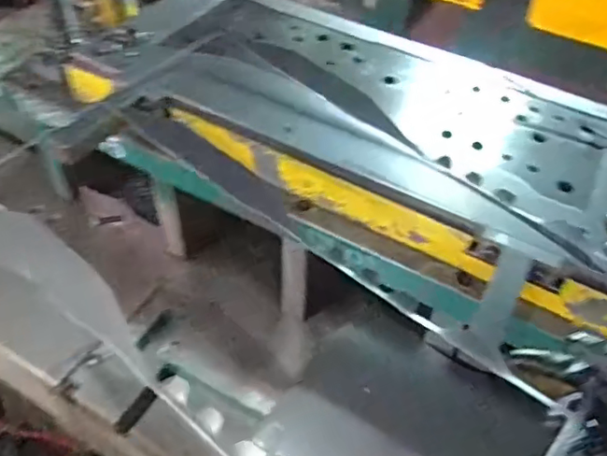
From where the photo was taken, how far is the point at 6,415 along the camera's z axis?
63.96 inches

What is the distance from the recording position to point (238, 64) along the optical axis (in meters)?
0.75

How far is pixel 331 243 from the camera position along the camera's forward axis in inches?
27.64

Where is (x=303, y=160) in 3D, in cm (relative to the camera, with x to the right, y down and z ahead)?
(0.1, -8.0, 68.8)

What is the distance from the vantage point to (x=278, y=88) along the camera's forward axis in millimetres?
732

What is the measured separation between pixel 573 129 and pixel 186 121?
0.48 m

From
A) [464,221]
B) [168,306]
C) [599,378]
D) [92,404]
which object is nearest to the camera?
[599,378]

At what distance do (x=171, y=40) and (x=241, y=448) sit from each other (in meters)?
0.54

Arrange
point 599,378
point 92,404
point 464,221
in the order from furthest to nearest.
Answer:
1. point 92,404
2. point 464,221
3. point 599,378

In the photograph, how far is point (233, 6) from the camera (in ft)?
2.79

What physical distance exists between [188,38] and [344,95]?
0.24m

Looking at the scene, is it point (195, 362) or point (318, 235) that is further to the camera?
point (195, 362)

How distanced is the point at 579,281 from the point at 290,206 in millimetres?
334

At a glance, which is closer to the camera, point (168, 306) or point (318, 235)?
point (318, 235)

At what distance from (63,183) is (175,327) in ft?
1.06

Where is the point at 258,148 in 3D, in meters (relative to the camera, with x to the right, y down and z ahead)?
(-0.055, -0.097, 0.713)

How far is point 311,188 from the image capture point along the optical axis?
701 mm

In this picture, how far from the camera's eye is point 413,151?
0.67 metres

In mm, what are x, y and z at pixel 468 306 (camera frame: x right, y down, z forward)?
(173, 82, 618)

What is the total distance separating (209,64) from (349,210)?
0.27 m

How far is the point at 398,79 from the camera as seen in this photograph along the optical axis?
0.76 meters

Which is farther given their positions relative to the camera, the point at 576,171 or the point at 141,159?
the point at 141,159

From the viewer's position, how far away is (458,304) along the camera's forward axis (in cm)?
62.6
